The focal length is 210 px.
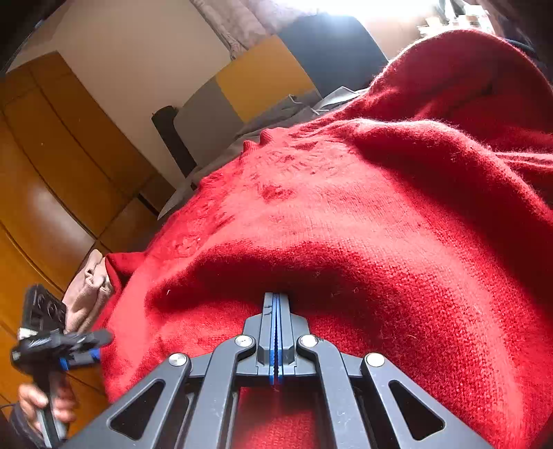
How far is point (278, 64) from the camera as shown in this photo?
67.6cm

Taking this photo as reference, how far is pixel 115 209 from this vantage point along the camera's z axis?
3.335 feet

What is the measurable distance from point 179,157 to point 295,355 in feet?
4.305

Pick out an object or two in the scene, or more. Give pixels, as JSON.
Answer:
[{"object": "beige knit", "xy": [86, 294]}]

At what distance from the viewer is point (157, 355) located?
0.128 meters

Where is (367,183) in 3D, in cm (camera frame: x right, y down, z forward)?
(6.0, -3.7, 12.6)

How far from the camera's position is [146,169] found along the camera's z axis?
1.243m

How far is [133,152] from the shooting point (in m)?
1.153

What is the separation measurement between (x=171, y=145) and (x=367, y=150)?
1263 mm

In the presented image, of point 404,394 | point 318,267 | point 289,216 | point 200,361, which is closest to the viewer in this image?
point 404,394

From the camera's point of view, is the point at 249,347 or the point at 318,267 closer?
the point at 249,347

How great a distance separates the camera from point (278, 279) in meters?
0.112

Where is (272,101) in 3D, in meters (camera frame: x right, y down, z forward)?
(-0.009, -0.605, 0.778)

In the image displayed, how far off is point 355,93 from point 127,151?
140.1cm

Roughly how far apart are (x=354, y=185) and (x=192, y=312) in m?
0.148

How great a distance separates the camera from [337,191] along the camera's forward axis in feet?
0.440

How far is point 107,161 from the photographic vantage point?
3.206ft

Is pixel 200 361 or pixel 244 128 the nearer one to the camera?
pixel 200 361
